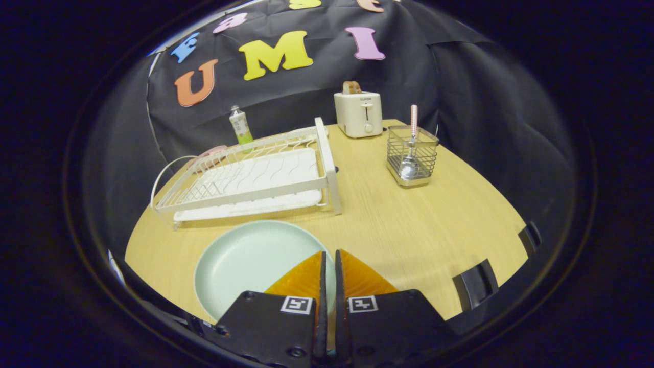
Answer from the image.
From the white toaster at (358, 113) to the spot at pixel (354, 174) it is 240mm.
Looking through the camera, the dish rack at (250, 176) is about 374mm away.
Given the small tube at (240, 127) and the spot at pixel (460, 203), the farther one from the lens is the small tube at (240, 127).
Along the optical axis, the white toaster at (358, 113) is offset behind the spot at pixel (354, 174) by 90mm.
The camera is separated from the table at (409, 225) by 208mm.
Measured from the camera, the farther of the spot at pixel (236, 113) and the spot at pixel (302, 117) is the spot at pixel (302, 117).
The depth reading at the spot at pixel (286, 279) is 92mm.
